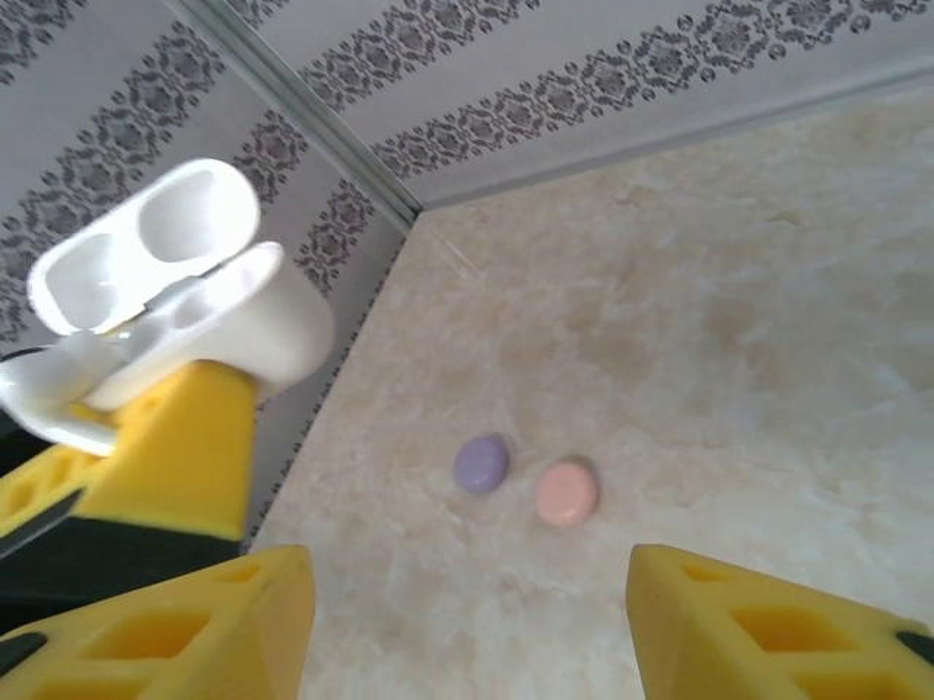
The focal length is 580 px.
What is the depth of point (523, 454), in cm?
48.6
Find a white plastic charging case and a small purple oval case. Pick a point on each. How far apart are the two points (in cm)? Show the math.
White plastic charging case: at (244, 312), depth ≈ 12.0 cm
Small purple oval case: at (482, 463), depth ≈ 49.1 cm
Offset in the image plane ≈ 11.6 cm
Depth offset = 49.1 - 12.0 = 37.1 cm
Straight-line distance = √(offset in the image plane² + depth offset²) = √(11.6² + 37.1²) = 38.9 cm
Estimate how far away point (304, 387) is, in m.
0.795
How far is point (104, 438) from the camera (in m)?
0.119
